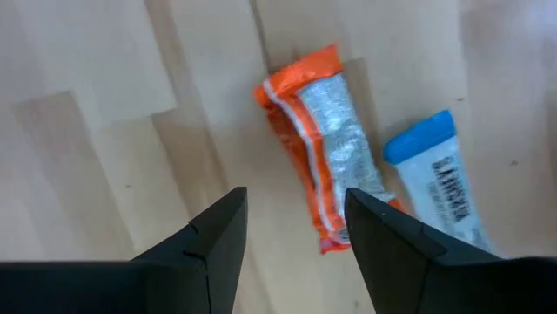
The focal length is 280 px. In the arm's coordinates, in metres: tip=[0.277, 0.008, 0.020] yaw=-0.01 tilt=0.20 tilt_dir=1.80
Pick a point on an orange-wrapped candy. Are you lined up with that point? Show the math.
Orange-wrapped candy: pixel (326, 144)
Where the gripper would land: (302, 191)
Offset right in the image ~ 0.009 m
Offset up in the image ~ 0.021 m
Image right, in the arm's axes = (cos(yaw), sin(yaw)) = (cos(-0.01), sin(-0.01)) = (1.000, -0.010)
Image up, in the arm's axes = (-sin(yaw), cos(yaw)) = (0.010, 1.000)
Move = offset right * image right + offset up * image up = 0.009 * (1.000, -0.010) + 0.021 * (0.010, 1.000) = (0.009, 0.021) m
Target = tip + move = (0.277, 0.008) + (0.009, 0.021) = (0.286, 0.029) m
Distance to move = sqrt(0.009**2 + 0.021**2) = 0.023 m
Lined up (within 0.02 m)? 0.023 >= 0.02, so no
